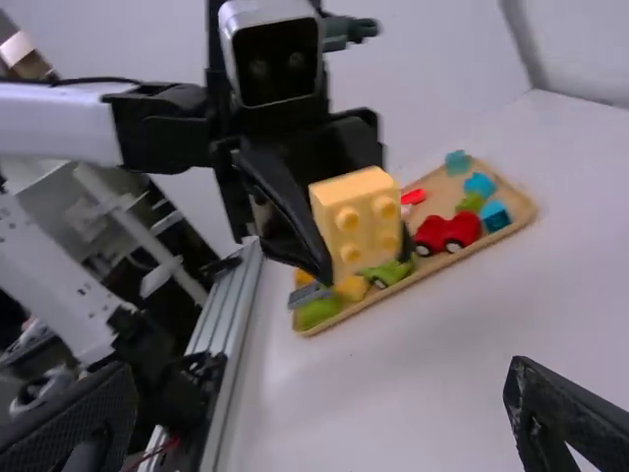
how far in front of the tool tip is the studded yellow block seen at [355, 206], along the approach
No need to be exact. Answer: 7 cm.
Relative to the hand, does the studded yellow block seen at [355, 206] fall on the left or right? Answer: Right.
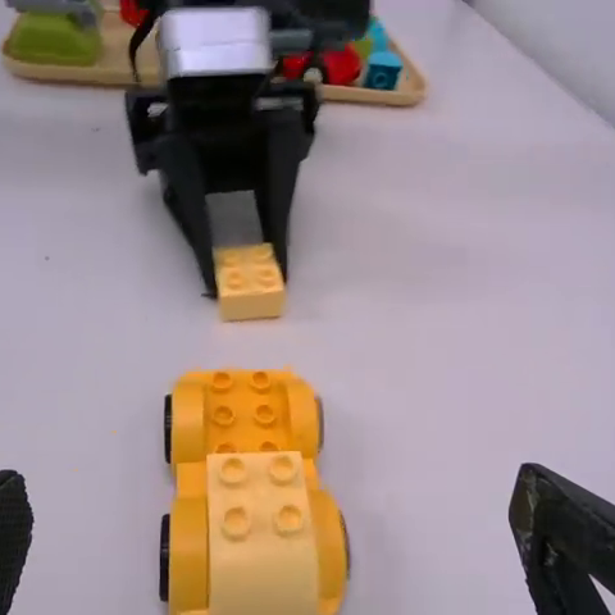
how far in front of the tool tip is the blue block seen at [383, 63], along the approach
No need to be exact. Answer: 42 cm.
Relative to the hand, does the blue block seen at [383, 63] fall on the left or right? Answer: Right.
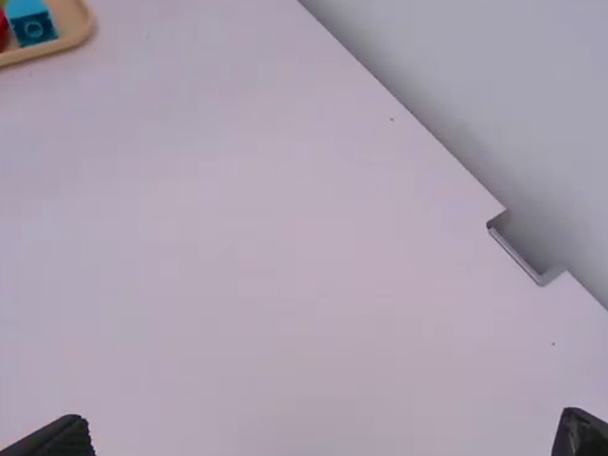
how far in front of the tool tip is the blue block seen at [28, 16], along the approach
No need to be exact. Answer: 35 cm.
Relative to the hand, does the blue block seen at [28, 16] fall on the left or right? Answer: Left.
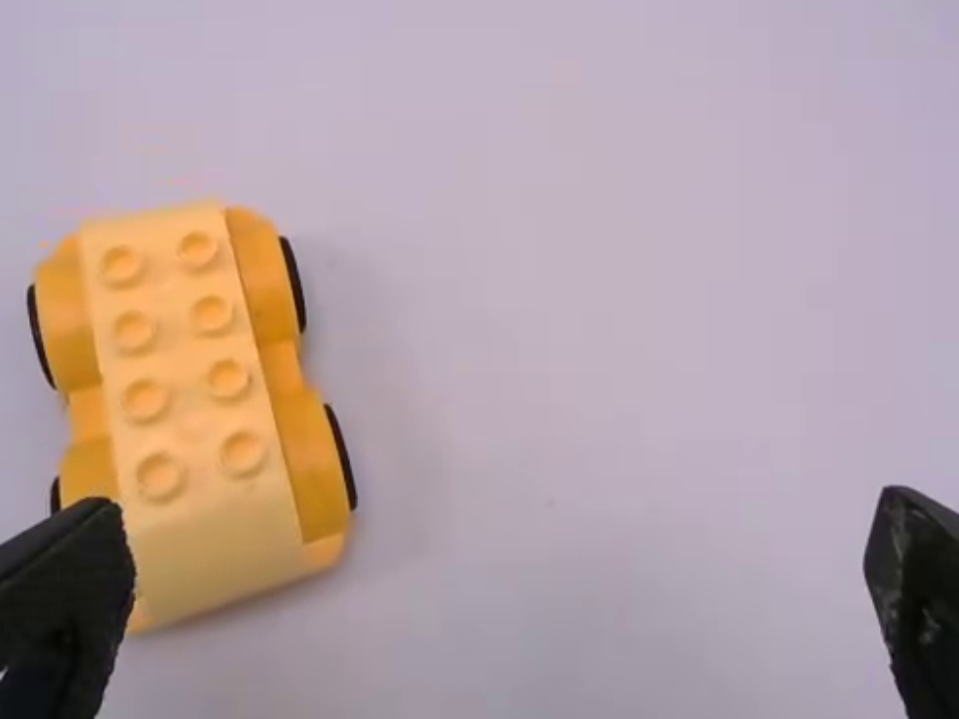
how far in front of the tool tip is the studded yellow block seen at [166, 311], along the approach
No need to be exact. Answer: 7 cm.
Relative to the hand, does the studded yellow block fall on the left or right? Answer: Left.
